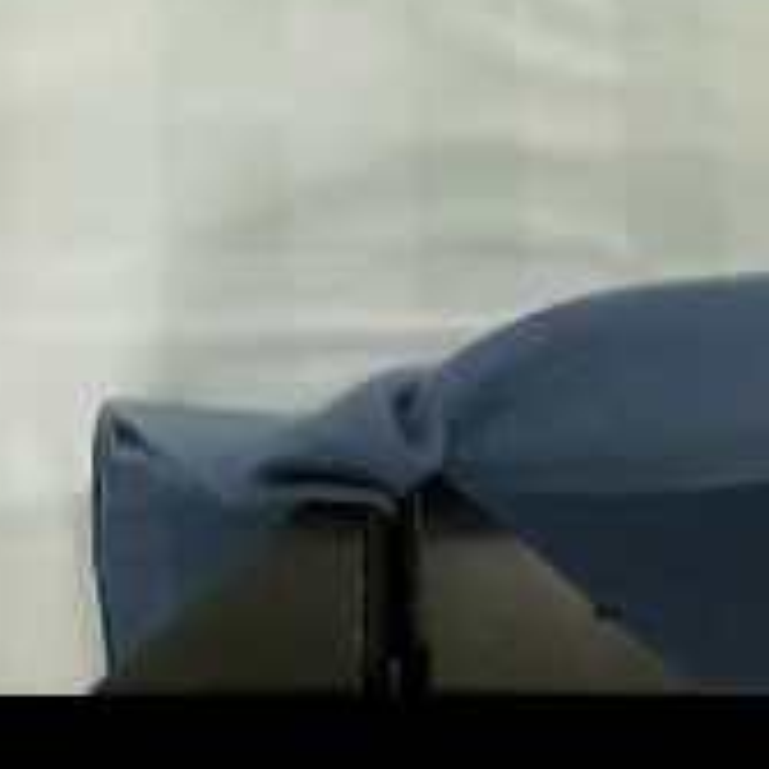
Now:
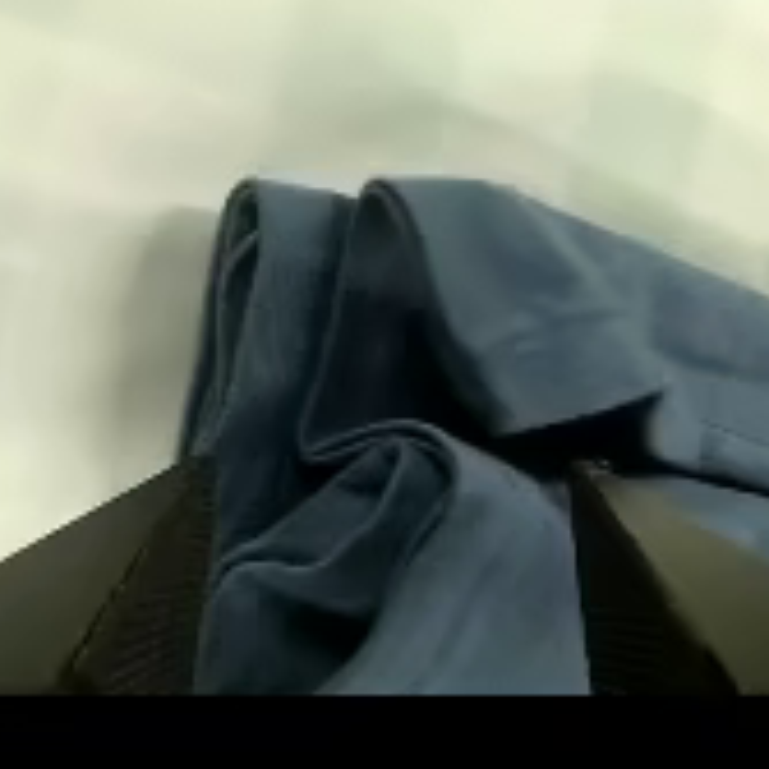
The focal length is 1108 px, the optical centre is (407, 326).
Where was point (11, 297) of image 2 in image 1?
[10, 408]
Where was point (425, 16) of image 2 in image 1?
[257, 149]
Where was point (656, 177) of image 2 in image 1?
[494, 201]
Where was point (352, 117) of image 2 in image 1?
[219, 233]
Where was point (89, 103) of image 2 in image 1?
[31, 278]
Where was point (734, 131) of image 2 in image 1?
[561, 145]
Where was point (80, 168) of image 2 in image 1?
[34, 318]
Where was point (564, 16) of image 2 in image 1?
[372, 112]
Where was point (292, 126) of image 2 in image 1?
[175, 252]
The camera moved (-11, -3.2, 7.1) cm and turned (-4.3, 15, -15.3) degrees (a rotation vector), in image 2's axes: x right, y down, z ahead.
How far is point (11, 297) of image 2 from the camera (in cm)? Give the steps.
Match in image 1: (10, 408)
Lens distortion: small
With the camera's turn undone = (10, 408) rotated by (4.3, -15, 15.3) degrees = (-355, 165)
Disparity in x = -355 - 11 = -366 px
Pixels from centre = -355 - 407 = -762 px
Depth = (focal length * move right - pixels from centre * move ahead) / disparity = (1108 * (-11) - (-762) * 7.1) / (-366) = (-12188 - (-5410.2)) / (-366) = -6777.8 / (-366) = 18.5 cm
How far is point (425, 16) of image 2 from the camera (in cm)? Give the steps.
Match in image 1: (257, 149)
Lens distortion: small
With the camera's turn undone = (257, 149) rotated by (4.3, -15, 15.3) degrees = (12, -29)
Disparity in x = 12 - 425 = -413 px
Pixels from centre = 12 - 407 = -395 px
Depth = (focal length * move right - pixels from centre * move ahead) / disparity = (1108 * (-11) - (-395) * 7.1) / (-413) = (-12188 - (-2804.5)) / (-413) = -9383.5 / (-413) = 22.7 cm
